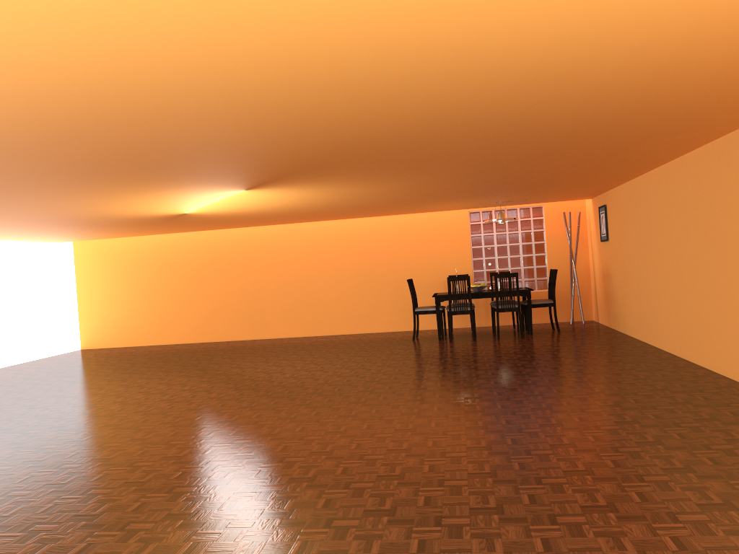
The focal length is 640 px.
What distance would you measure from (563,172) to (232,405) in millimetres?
3495

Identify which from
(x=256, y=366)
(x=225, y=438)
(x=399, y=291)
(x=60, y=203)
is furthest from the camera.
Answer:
(x=399, y=291)

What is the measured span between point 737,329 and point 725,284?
0.34 metres

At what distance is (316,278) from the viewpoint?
978cm

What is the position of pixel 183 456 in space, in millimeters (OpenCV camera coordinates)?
(-1036, 999, 3567)

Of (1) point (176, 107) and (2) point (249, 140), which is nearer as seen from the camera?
(1) point (176, 107)

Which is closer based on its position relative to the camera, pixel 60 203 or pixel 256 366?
pixel 60 203

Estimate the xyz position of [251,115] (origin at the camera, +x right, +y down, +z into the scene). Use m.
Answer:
(-0.54, -0.75, 2.95)

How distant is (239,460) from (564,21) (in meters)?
2.61

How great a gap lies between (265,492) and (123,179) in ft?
8.62

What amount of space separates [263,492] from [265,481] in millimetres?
151

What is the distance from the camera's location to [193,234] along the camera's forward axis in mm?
10035

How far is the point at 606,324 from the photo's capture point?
8.42 m

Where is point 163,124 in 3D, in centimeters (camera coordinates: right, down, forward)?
(-97, -72, 301)

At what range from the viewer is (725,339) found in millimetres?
4635

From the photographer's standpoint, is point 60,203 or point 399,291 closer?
point 60,203

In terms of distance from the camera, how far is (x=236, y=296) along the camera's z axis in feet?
32.7

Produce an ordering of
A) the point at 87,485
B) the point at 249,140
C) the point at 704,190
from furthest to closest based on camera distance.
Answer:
1. the point at 704,190
2. the point at 249,140
3. the point at 87,485

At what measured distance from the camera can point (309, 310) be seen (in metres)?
9.80

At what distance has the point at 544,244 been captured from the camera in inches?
367

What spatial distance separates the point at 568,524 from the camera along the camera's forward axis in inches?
90.6

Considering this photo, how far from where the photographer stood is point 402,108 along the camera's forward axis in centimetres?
303

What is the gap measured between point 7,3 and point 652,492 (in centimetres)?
274
